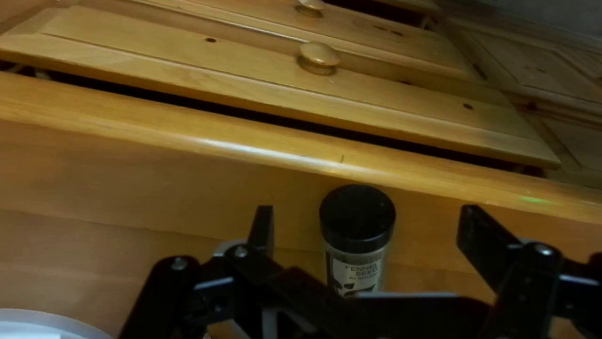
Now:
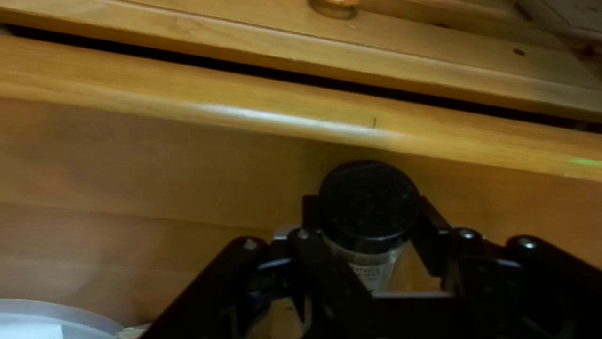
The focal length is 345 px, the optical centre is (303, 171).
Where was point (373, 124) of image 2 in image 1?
[341, 160]
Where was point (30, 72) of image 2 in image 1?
[88, 113]
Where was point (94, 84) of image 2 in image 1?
[134, 123]
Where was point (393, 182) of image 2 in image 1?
[355, 203]
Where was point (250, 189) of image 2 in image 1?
[245, 208]
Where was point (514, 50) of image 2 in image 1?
[464, 104]
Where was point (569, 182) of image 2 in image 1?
[491, 209]
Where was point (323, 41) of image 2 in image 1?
[307, 92]
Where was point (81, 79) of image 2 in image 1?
[124, 120]
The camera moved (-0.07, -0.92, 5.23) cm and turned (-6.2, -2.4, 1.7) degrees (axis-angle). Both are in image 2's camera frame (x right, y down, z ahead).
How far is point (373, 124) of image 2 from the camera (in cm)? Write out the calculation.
Match in image 1: (341, 160)
Lens distortion: small
With the camera's turn undone = (341, 160) rotated by (6.2, 2.4, -1.7) degrees = (355, 121)
Disparity in x = 355 - 373 = -18 px
Pixels from centre = 355 - 303 = 52 px
Depth = (focal length * move right - pixels from centre * move ahead) / disparity = (345 * (-0.07) - 52 * 5.23) / (-18) = (-24.15 - 271.96) / (-18) = -296.11 / (-18) = 16.5 cm
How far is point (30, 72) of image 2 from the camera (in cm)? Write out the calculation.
Match in image 1: (88, 113)
Lens distortion: small
With the camera's turn undone = (88, 113) rotated by (6.2, 2.4, -1.7) degrees = (101, 82)
Disparity in x = 101 - 30 = 71 px
Pixels from centre = 101 - 303 = -202 px
Depth = (focal length * move right - pixels from centre * move ahead) / disparity = (345 * (-0.07) - (-202) * 5.23) / 71 = (-24.15 - (-1056.46)) / 71 = 1032.31 / 71 = 14.5 cm
